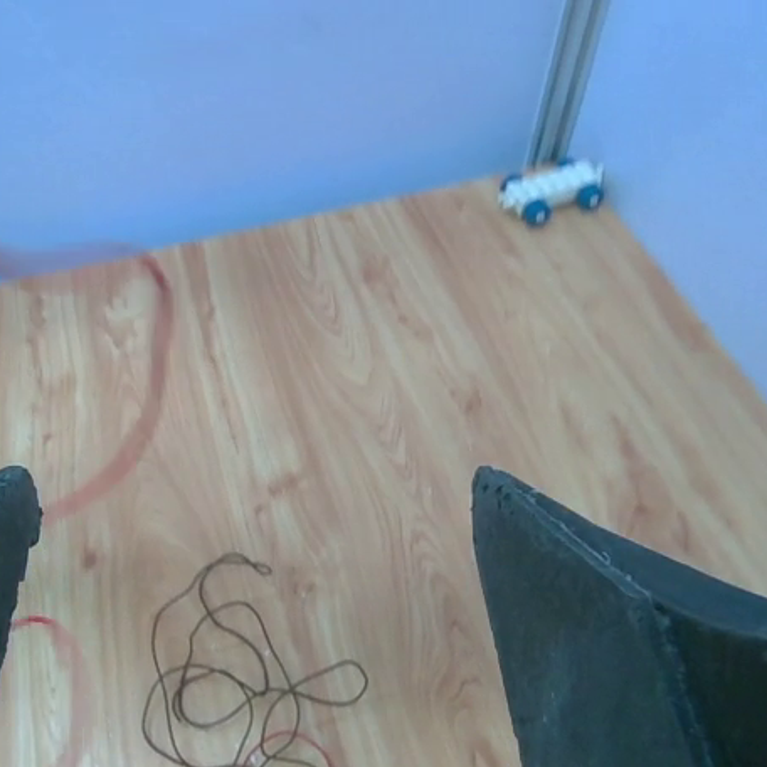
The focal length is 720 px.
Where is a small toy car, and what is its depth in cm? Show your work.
Pixel: (549, 189)
Edges: (503, 206), (602, 178)
Span in the image = sqrt((602 - 503)^2 + (206 - 178)^2) = 103 px
Actual span ≈ 10.9 cm
Depth = focal length * actual span / span in the image = 720 * 10.9 / 103 = 76.2 cm
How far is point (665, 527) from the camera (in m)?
0.56
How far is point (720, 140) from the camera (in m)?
0.60
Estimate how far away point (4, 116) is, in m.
0.68
